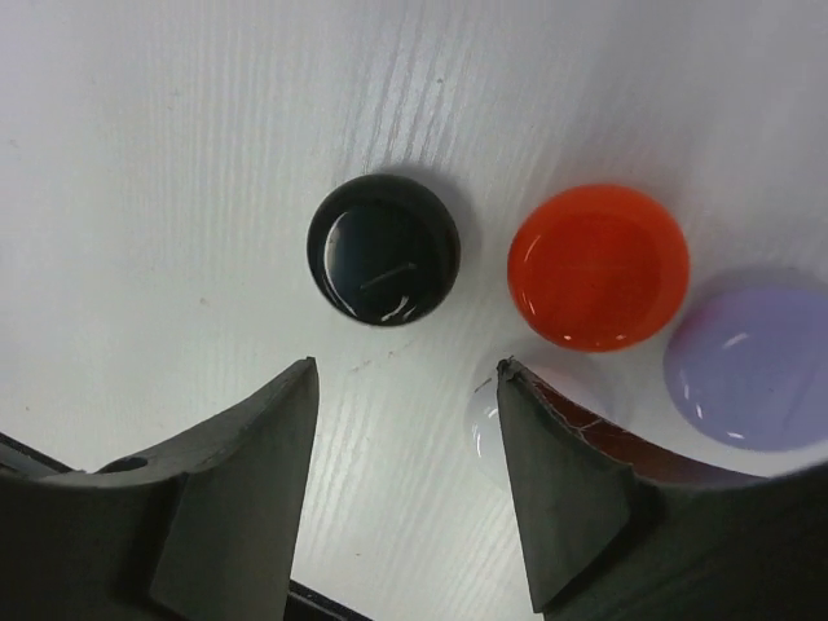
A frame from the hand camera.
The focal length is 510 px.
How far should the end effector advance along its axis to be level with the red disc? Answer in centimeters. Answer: approx. 1.6 centimetres
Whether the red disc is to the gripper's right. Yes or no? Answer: yes
